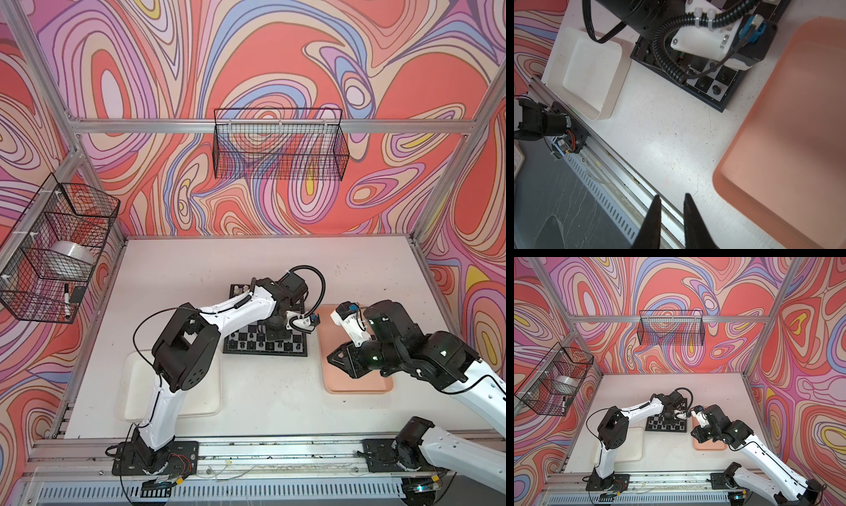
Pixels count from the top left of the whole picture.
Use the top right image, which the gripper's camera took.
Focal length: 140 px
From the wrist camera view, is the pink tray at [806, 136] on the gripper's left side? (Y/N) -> N.
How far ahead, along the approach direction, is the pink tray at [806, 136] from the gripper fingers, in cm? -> 11.7 centimetres.
